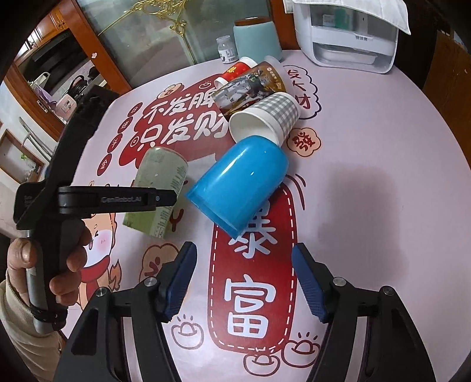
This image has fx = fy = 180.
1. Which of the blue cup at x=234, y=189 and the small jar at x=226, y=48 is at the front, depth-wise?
The blue cup
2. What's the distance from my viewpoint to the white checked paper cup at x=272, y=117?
18.5 centimetres
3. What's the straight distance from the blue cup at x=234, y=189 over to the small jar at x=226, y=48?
45.7 centimetres
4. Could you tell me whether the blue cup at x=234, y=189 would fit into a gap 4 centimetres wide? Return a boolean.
False
